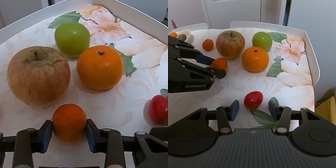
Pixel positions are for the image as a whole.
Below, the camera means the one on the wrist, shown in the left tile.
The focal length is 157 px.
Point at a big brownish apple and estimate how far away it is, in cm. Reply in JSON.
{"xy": [38, 75], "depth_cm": 14.5}
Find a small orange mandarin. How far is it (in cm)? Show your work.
Pixel: (69, 122)
Edges: (69, 103), (69, 142)
Size in pixels = 142 - 103 = 39 px
Real size: about 3.8 cm
Depth = focal length * real size / size in pixels = 157 * 3.8 / 39 = 15.3 cm
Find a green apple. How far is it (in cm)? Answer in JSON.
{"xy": [72, 38], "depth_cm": 20.3}
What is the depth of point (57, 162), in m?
0.151
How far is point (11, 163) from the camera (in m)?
0.152
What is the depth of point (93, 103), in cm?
18.6
